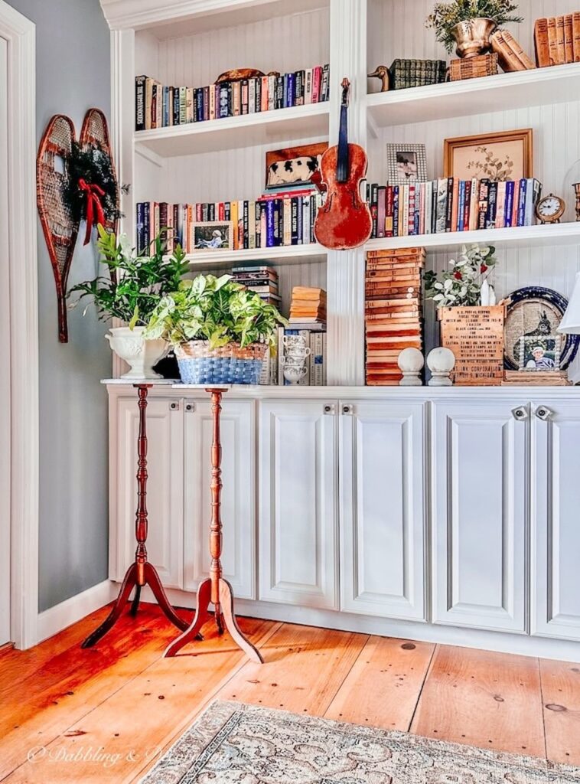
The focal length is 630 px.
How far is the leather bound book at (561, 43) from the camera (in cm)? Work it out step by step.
Opposite edges: (560, 16), (561, 64)
Actual span ~ 16.8 cm
Apparent span = sqrt((561 - 560)**2 + (64 - 16)**2) = 48 px
Depth = focal length * actual span / apparent span = 630 * 16.8 / 48 = 220.5 cm
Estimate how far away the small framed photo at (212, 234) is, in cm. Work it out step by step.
Opposite edges: (190, 236), (233, 236)
Actual span ~ 18.2 cm
Apparent span = 233 - 190 = 43 px
Depth = focal length * actual span / apparent span = 630 * 18.2 / 43 = 266.7 cm
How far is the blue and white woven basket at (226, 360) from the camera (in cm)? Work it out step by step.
Opposite edges: (174, 350), (265, 355)
Actual span ~ 31.0 cm
Apparent span = sqrt((265 - 174)**2 + (355 - 350)**2) = 91 px
Depth = focal length * actual span / apparent span = 630 * 31.0 / 91 = 214.6 cm
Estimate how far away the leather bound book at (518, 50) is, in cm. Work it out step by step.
Opposite edges: (501, 30), (534, 69)
Actual span ~ 18.2 cm
Apparent span = sqrt((534 - 501)**2 + (69 - 30)**2) = 51 px
Depth = focal length * actual span / apparent span = 630 * 18.2 / 51 = 224.8 cm
